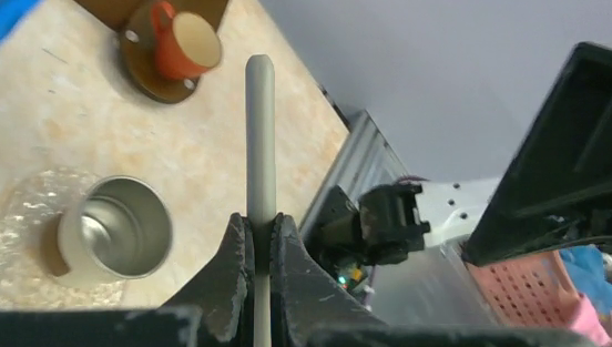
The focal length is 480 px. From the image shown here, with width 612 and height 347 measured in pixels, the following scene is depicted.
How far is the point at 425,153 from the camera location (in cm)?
89.7

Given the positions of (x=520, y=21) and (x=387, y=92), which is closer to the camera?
(x=520, y=21)

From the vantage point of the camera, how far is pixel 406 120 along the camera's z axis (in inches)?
34.25

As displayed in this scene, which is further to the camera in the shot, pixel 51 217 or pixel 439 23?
pixel 439 23

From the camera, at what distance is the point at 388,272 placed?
2.499 feet

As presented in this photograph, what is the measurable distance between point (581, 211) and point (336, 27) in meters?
0.596

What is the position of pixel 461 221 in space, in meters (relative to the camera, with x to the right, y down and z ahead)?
(0.169, 0.052, 0.541)

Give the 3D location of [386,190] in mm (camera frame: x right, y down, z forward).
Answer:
(90, 19, 559)

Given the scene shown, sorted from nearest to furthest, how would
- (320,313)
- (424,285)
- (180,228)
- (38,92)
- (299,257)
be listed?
(320,313)
(299,257)
(38,92)
(180,228)
(424,285)

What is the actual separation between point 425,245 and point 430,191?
0.061 metres

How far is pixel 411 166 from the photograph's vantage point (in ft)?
3.024

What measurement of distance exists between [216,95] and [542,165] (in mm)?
438

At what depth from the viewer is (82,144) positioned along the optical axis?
426mm

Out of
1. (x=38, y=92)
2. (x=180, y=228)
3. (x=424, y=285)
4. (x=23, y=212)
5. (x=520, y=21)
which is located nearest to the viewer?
(x=23, y=212)

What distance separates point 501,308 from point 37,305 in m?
0.897

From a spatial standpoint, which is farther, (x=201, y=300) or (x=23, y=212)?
(x=23, y=212)

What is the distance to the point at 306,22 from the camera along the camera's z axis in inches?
32.14

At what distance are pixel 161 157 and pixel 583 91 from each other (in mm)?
385

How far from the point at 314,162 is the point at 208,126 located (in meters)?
0.196

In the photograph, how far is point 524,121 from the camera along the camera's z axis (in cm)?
80.4

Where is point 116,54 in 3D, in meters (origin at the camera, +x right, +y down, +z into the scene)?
(-0.201, -0.126, 0.490)

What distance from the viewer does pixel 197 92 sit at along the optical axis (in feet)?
1.862

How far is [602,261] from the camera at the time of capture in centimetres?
103.1
